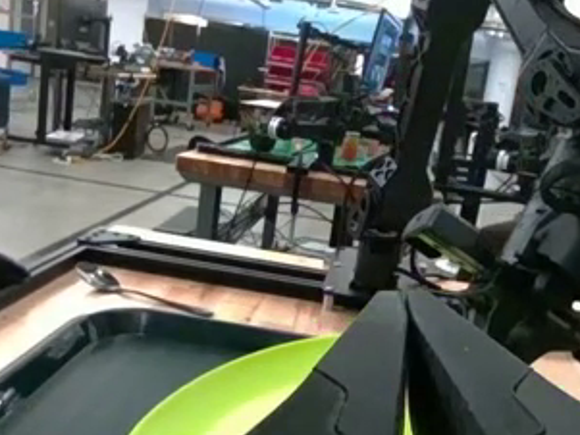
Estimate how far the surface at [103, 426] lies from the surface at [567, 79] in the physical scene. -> Approximately 41.9cm.
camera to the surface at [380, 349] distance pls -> Approximately 7.9cm.
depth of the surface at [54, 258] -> Approximately 77.6cm.
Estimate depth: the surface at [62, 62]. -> Approximately 563.2cm.
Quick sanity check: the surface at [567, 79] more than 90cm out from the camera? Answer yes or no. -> No.
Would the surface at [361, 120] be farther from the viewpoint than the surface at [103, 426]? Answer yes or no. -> Yes.
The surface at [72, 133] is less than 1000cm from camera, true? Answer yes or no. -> Yes.
